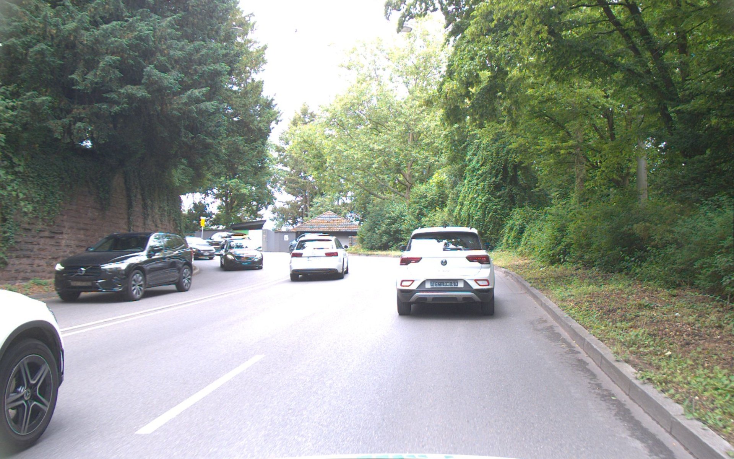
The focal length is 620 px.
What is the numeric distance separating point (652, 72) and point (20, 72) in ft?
56.1

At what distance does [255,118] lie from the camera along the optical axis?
91.9ft

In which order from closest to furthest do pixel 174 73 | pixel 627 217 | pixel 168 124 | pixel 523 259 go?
1. pixel 627 217
2. pixel 174 73
3. pixel 168 124
4. pixel 523 259

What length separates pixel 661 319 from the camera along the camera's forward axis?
8.44 m

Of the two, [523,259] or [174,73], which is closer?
[174,73]

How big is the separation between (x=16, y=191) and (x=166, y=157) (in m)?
6.47

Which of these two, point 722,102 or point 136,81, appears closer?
point 722,102

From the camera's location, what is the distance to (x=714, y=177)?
12.5 meters

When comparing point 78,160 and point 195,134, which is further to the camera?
point 195,134

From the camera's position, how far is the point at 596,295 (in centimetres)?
1182

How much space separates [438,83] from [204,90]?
27.9 ft

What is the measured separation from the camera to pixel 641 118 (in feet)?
54.5

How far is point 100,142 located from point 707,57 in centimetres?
1812

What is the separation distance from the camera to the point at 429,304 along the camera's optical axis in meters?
10.4

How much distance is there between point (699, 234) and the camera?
9.99m

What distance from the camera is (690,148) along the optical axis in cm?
1231

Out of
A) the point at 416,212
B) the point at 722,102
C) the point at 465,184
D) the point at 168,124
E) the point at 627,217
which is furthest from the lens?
the point at 416,212

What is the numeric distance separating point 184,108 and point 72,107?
293cm

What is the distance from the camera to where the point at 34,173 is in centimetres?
1715

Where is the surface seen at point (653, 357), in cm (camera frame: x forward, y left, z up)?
(667, -303, -135)

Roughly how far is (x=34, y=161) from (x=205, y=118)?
18.2 feet

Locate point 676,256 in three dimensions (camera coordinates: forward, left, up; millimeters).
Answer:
(11074, -5449, -533)

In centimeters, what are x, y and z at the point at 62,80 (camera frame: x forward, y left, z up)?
(1688, 849, 379)
